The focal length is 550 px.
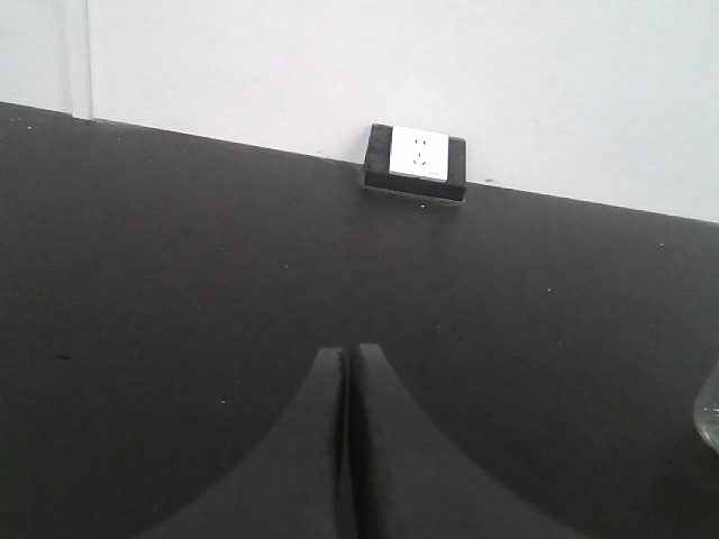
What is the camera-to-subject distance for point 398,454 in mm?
76

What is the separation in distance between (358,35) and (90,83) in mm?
398

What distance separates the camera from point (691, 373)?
1.727 feet

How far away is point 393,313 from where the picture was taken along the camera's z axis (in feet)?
1.724

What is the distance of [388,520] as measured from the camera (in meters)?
0.060

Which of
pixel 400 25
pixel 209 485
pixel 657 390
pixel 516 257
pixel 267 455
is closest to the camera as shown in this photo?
pixel 267 455

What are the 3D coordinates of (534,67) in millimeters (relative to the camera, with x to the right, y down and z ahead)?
(265, -251, 795)

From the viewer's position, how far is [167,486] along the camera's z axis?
33.2 cm

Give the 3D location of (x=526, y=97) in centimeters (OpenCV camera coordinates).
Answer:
(26.1, -21.5, 81.7)

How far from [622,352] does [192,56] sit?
66.4cm

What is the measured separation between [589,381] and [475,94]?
1.549 feet

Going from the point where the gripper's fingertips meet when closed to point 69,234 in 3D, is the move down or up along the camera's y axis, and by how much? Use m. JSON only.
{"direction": "up", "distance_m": 0.040}

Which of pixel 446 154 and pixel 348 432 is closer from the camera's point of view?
pixel 348 432

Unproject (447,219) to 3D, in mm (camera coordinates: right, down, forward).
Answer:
(132, -32, 738)

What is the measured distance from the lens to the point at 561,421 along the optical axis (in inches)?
17.21

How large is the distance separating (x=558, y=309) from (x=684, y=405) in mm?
143

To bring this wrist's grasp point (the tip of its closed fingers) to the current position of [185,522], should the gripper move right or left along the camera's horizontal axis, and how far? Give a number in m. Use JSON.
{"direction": "left", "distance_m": 0.017}

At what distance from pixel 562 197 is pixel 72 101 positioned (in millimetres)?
766

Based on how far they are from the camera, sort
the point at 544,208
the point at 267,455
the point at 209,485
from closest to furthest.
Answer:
the point at 267,455
the point at 209,485
the point at 544,208

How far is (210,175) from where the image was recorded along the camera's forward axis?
2.390 feet

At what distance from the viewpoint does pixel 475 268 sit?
2.069 feet

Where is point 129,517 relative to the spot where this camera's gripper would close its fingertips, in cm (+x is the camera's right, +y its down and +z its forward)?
(-12.2, 12.3, 19.1)

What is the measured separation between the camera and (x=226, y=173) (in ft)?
2.442

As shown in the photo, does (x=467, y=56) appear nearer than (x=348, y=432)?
No

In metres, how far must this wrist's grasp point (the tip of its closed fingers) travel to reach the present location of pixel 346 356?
0.014

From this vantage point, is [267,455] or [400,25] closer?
[267,455]

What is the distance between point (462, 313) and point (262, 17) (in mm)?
498
